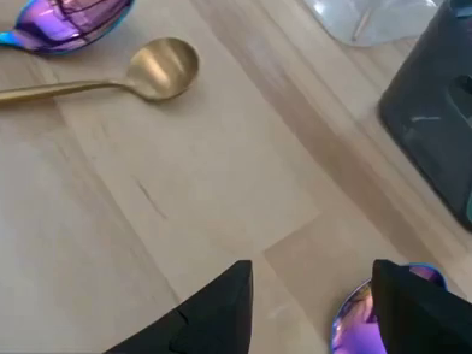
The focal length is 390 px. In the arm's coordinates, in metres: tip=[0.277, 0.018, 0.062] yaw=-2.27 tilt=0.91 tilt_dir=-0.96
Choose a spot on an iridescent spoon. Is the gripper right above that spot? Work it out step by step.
Iridescent spoon: pixel (71, 16)
Going straight down, the gripper lands at: (249, 329)
Offset right in the image ≈ -0.104 m
Offset up in the image ≈ 0.140 m
Image right, in the arm's axes = (cos(yaw), sin(yaw)) = (cos(-2.27), sin(-2.27)) = (-0.644, -0.765)
Image up, in the arm's axes = (-sin(yaw), cos(yaw)) = (0.765, -0.644)
Move = offset right × image right + offset up × image up = -0.104 × (-0.644, -0.765) + 0.140 × (0.765, -0.644) = (0.174, -0.011) m
New position = tip + move = (0.277, 0.018) + (0.174, -0.011) = (0.451, 0.007) m
Distance to move = √(0.174² + (-0.011)²) = 0.174 m
Lined up (within 0.02 m)? 0.174 ≥ 0.02, so no
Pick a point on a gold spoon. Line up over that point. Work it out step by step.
Gold spoon: pixel (161, 71)
Going straight down, the gripper lands at: (249, 329)
Offset right in the image ≈ -0.057 m
Offset up in the image ≈ 0.124 m
Image right, in the arm's axes = (cos(yaw), sin(yaw)) = (cos(-2.27), sin(-2.27)) = (-0.644, -0.765)
Image up, in the arm's axes = (-sin(yaw), cos(yaw)) = (0.765, -0.644)
Move = offset right × image right + offset up × image up = -0.057 × (-0.644, -0.765) + 0.124 × (0.765, -0.644) = (0.132, -0.036) m
New position = tip + move = (0.277, 0.018) + (0.132, -0.036) = (0.409, -0.018) m
Distance to move = √(0.132² + (-0.036)²) = 0.137 m
Already lined up (within 0.02 m)? 0.137 ≥ 0.02, so no
